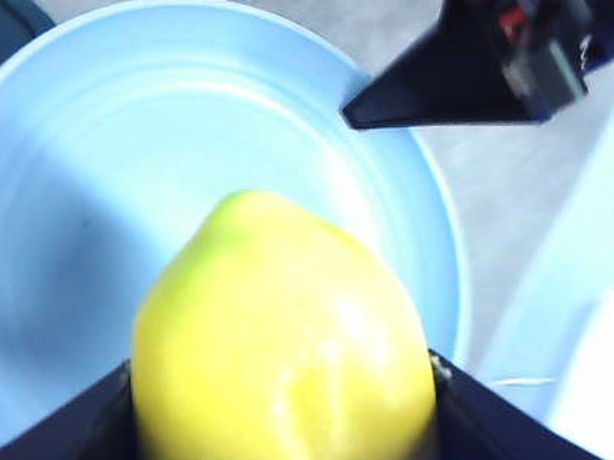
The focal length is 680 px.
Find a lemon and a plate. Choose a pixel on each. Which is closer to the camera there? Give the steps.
Lemon: pixel (282, 379), depth ≈ 10.1 cm
Plate: pixel (92, 153), depth ≈ 27.4 cm
Compare the depths: 10.1 < 27.4
Answer: lemon
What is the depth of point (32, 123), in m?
0.253
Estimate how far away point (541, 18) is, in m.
0.243
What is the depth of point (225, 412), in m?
0.101
